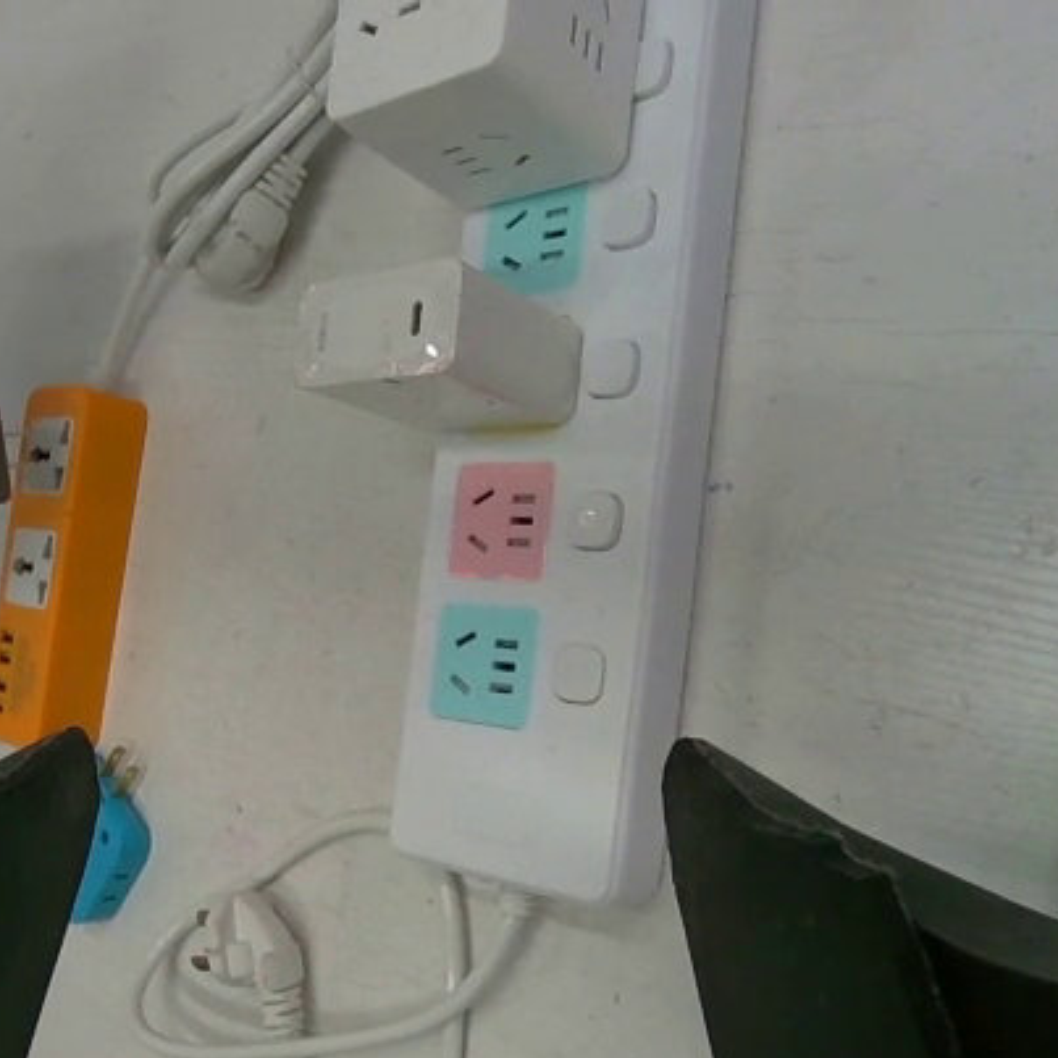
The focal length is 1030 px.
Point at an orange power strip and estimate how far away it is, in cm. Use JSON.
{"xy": [85, 434], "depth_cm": 43.6}
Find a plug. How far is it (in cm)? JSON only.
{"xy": [434, 347], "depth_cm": 24.6}
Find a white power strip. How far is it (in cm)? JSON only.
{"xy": [563, 539], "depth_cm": 28.4}
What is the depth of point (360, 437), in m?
0.376
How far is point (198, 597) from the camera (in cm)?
42.5
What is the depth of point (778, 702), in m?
0.274
